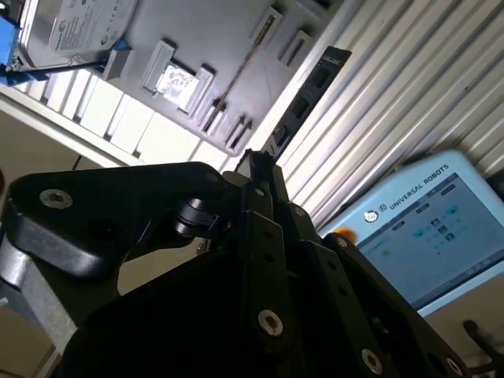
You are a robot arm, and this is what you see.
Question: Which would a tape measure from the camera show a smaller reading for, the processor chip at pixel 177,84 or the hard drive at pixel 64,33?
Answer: The hard drive

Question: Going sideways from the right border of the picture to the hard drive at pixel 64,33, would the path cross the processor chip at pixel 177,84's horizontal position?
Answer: Yes

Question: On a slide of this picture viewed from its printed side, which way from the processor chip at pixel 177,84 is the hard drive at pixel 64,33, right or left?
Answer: Left

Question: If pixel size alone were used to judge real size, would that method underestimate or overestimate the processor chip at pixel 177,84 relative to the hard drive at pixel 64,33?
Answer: Underestimate

